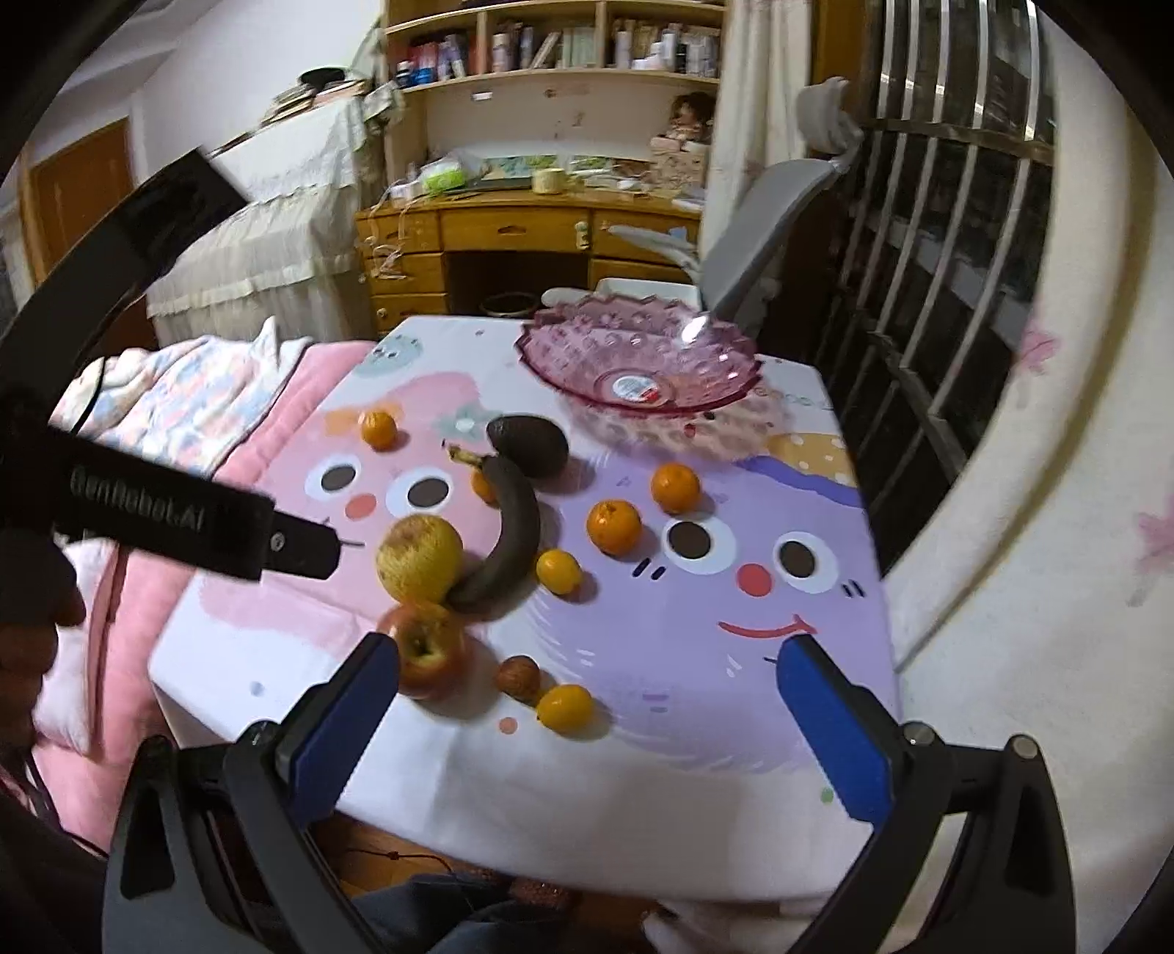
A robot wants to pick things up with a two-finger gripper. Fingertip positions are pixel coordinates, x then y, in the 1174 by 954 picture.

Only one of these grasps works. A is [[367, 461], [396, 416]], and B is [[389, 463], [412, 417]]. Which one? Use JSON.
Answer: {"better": "A", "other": "slips"}

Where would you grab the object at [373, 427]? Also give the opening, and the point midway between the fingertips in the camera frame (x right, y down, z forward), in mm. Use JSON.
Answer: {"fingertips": [[356, 448], [406, 427]], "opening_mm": 60, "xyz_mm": [-226, -73, 446]}

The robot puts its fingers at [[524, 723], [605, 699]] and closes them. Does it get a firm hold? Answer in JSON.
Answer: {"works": true}

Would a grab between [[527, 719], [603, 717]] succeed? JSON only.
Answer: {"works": true}

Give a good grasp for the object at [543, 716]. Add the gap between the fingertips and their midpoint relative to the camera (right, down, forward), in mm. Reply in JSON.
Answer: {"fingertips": [[522, 714], [608, 708]], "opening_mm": 56, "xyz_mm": [-16, 136, 273]}

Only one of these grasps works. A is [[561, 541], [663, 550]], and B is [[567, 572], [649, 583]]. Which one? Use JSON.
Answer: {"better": "A", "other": "misses"}

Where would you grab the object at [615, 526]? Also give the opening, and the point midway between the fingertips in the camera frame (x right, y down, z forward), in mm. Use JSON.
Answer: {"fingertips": [[574, 533], [651, 541]], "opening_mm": 63, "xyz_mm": [19, 26, 367]}

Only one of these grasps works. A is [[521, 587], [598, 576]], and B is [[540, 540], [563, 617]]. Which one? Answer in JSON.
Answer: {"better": "A", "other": "blocked"}

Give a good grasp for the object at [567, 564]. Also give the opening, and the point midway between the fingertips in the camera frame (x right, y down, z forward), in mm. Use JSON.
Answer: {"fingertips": [[525, 582], [594, 578]], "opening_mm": 52, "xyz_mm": [-23, 58, 341]}

